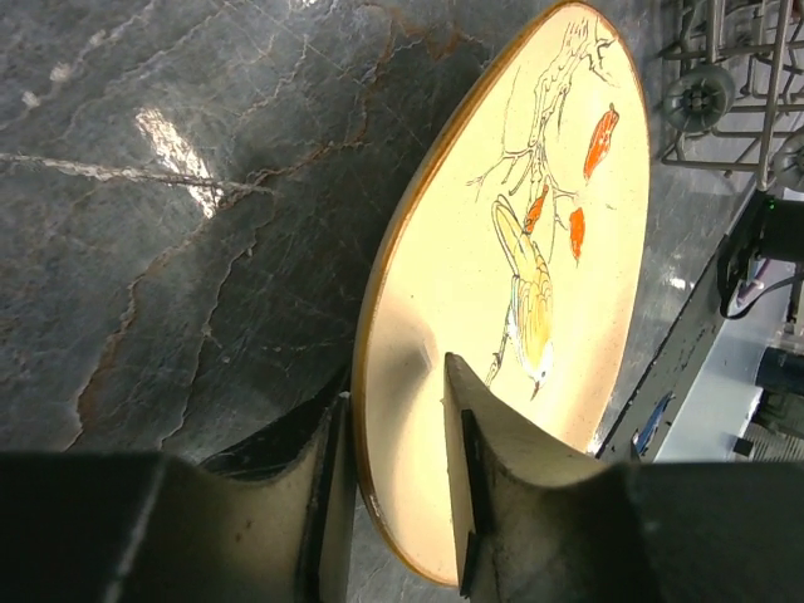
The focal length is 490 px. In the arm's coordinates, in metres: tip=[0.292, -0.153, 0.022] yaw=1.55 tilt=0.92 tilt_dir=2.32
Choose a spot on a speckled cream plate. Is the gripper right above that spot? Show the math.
Speckled cream plate: pixel (506, 266)
Going straight down, the gripper lands at: (403, 364)
Offset right in the image ≈ 0.052 m
Offset up in the image ≈ 0.022 m
Image right, in the arm's axes = (cos(yaw), sin(yaw)) = (cos(1.55), sin(1.55)) = (0.021, 1.000)
Image up, in the arm's axes = (-sin(yaw), cos(yaw)) = (-1.000, 0.021)
Move = offset right × image right + offset up × image up = 0.052 × (0.021, 1.000) + 0.022 × (-1.000, 0.021) = (-0.021, 0.052) m
Goal = tip + move = (0.292, -0.153) + (-0.021, 0.052) = (0.271, -0.101) m
Distance to move = √((-0.021)² + 0.052²) = 0.056 m
Lined up (within 0.02 m)? 0.056 ≥ 0.02, so no
